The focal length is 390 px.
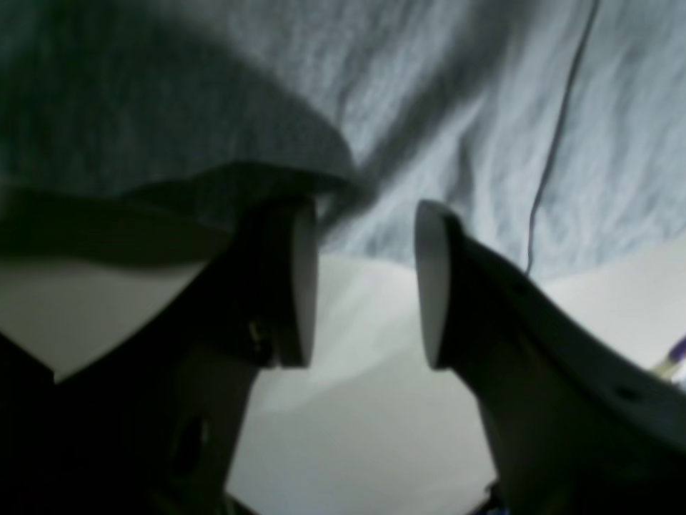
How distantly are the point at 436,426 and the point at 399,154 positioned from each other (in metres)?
0.22

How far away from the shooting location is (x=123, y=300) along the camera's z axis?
0.12m

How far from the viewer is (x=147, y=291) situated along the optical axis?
0.403 ft

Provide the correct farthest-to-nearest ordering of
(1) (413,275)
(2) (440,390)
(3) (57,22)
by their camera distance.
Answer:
(2) (440,390) > (1) (413,275) > (3) (57,22)

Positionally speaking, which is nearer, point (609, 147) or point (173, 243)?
point (173, 243)

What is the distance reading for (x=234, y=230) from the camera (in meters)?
0.12

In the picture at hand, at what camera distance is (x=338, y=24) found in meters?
0.10

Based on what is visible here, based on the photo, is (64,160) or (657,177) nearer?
(64,160)

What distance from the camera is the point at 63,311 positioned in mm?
116

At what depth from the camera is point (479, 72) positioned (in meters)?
0.12

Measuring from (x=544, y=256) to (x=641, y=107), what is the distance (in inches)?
3.06

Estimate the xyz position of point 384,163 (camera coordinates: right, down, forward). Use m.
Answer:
(0.013, -0.030, 0.124)

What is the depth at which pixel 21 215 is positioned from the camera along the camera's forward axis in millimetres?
99

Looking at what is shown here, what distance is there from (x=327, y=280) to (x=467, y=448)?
0.29 m

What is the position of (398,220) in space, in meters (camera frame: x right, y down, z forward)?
(0.020, -0.013, 0.140)

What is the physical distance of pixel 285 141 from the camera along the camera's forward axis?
0.11m

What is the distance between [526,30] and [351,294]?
4.18 inches

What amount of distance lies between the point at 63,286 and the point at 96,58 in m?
0.06

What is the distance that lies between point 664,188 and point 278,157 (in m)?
0.23

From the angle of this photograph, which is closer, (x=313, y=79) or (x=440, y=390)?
(x=313, y=79)

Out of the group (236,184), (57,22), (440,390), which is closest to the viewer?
(57,22)

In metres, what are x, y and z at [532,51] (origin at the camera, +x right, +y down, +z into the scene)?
(0.060, -0.065, 0.121)

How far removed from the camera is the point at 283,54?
3.84 inches
